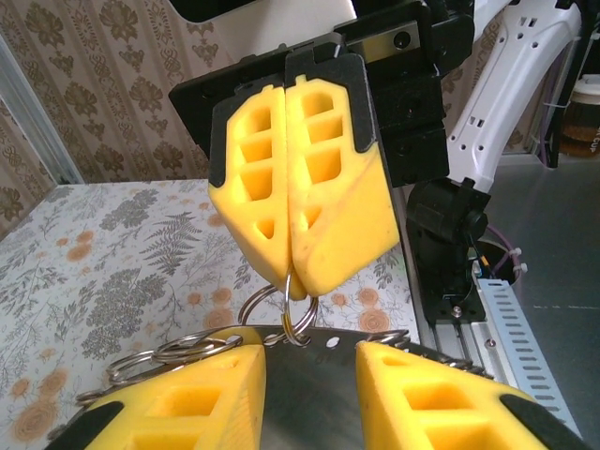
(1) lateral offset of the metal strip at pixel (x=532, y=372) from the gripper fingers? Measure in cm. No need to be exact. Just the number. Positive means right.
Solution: +25
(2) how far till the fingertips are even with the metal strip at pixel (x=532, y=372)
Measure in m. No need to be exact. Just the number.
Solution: 0.22
